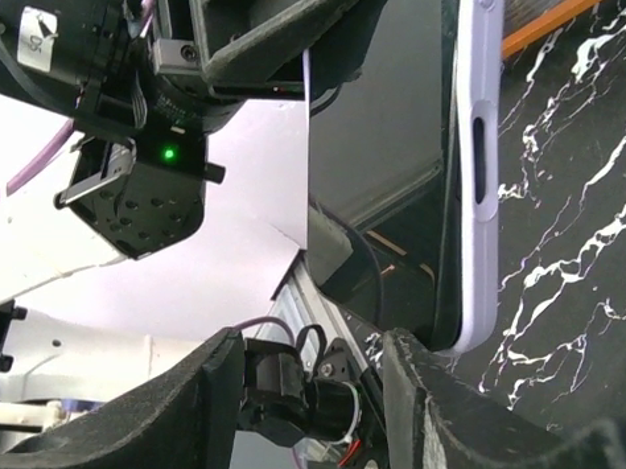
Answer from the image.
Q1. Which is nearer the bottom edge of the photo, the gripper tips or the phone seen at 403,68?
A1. the gripper tips

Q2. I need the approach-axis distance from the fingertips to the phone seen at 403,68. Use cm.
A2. 4.3 cm

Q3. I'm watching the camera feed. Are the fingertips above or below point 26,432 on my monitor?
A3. above

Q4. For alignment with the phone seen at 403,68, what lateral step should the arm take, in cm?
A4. 2.4 cm right

